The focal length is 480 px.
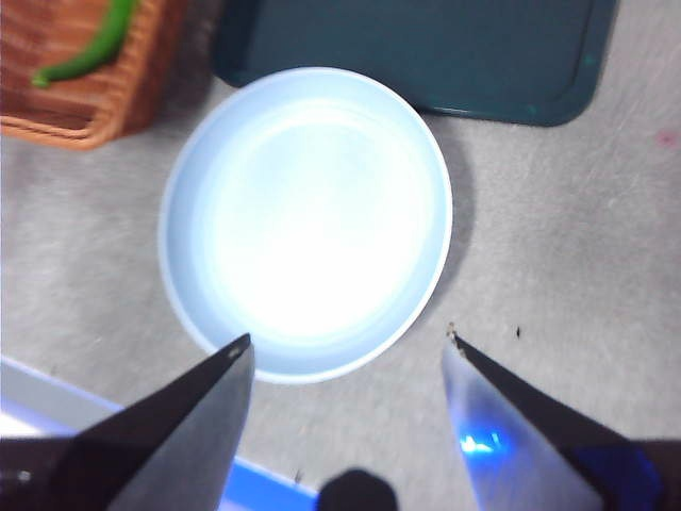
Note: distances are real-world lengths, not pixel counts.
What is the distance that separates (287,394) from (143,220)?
0.18 m

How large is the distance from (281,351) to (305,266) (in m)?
0.06

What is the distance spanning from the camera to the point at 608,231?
10.48 inches

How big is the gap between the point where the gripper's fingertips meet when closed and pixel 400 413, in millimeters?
182

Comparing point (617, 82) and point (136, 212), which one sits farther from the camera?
point (136, 212)

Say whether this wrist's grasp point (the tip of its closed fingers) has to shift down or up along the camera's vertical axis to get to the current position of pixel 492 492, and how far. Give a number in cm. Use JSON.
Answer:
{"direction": "down", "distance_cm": 2.0}

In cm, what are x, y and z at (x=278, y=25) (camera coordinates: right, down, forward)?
(-5.1, -16.7, 35.1)

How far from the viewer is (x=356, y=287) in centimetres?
30.8

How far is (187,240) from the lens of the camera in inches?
13.74

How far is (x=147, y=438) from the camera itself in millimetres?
78

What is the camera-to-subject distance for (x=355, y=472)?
0.29 metres

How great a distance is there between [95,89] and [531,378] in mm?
386

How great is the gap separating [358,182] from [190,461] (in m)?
0.25

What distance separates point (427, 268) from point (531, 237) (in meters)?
0.06

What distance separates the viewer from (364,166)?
12.49 inches

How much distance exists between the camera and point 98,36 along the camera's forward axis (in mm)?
383

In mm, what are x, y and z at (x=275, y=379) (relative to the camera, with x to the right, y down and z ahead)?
(-46, 78, 298)

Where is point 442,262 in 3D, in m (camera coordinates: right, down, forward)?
(0.054, 0.005, 0.278)

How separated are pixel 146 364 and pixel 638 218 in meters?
0.34

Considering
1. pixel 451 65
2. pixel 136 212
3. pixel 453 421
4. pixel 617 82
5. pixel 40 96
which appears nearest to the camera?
pixel 453 421

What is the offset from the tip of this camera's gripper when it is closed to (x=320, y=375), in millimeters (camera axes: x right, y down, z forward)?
(-18, 46, 174)

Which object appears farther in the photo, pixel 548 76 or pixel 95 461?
pixel 548 76

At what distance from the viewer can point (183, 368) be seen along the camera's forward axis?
34.3cm

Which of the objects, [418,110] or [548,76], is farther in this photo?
[418,110]

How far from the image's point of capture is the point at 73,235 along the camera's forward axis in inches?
15.38

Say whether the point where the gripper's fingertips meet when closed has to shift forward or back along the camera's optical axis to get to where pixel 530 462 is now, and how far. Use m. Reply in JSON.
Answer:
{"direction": "back", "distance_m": 0.039}

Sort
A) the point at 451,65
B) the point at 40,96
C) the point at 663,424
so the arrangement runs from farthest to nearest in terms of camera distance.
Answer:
the point at 40,96 → the point at 451,65 → the point at 663,424
